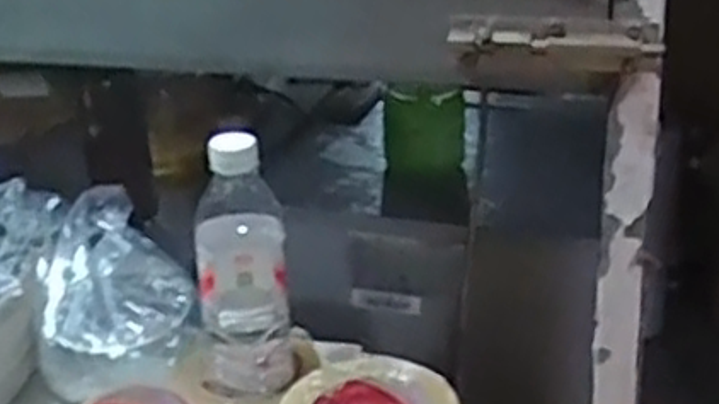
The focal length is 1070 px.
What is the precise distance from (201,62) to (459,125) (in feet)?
1.152

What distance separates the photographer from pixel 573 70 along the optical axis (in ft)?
2.512

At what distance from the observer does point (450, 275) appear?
100.5 centimetres

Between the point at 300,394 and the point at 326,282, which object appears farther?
the point at 326,282

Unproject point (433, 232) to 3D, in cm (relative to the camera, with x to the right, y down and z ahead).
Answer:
(6.9, 2.9, 99.9)

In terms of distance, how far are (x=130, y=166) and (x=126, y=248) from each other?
1.232 feet

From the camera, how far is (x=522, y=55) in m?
0.770

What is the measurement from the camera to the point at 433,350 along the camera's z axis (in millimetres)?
1046

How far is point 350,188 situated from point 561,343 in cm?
25.4

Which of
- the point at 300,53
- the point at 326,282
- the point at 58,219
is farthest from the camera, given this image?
the point at 326,282

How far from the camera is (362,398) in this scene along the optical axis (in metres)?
0.722

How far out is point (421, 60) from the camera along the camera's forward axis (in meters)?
0.792

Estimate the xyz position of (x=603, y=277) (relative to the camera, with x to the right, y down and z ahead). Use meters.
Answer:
(0.194, 0.059, 0.835)

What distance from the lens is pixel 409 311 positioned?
103.7 cm

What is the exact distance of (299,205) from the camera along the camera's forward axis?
103.9 centimetres

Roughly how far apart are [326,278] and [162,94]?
345 mm

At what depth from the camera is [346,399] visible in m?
0.727

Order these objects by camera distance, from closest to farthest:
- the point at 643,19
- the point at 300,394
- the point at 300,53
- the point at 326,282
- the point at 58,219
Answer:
1. the point at 300,394
2. the point at 643,19
3. the point at 300,53
4. the point at 58,219
5. the point at 326,282

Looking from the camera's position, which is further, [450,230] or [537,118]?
[450,230]

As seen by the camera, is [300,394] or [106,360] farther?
[106,360]

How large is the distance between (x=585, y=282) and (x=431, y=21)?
1.049ft

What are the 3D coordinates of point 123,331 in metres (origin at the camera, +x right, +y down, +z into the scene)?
(-0.182, 0.100, 0.852)

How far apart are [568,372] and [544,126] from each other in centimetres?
26.5
